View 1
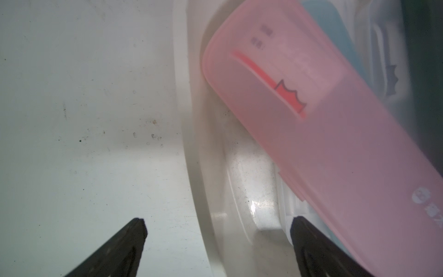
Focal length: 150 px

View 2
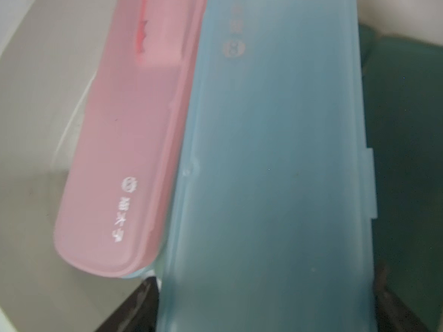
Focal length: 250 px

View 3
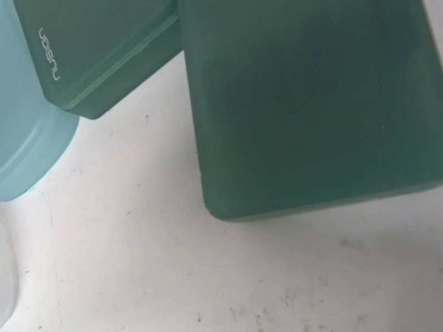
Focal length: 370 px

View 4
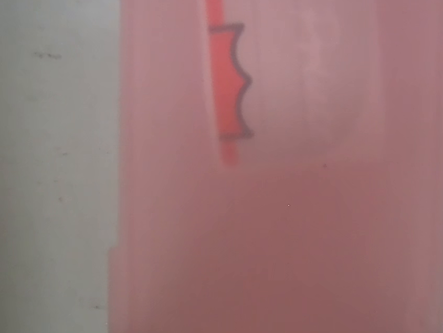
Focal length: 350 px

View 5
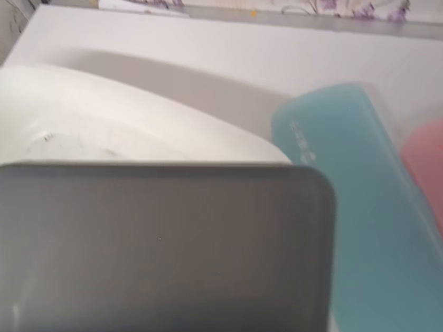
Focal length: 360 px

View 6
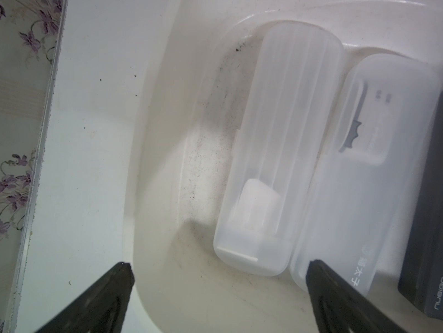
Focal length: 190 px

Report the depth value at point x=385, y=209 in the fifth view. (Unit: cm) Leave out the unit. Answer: 27.3
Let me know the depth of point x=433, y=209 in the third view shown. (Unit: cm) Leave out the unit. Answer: 12.0
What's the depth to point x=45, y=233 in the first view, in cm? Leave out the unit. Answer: 19.7
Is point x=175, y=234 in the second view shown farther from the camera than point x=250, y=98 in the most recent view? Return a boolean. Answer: False
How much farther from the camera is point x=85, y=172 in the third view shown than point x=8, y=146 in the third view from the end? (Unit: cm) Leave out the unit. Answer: 4.9
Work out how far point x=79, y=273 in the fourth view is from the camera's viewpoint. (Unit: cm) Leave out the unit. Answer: 11.6
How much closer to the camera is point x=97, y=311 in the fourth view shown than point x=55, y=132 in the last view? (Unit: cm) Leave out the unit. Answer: 9.4
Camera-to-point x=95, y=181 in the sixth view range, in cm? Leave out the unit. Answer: 20.9
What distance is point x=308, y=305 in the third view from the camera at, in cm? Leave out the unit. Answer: 12.5
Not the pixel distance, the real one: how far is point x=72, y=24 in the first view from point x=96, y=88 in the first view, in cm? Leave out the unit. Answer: 6.8
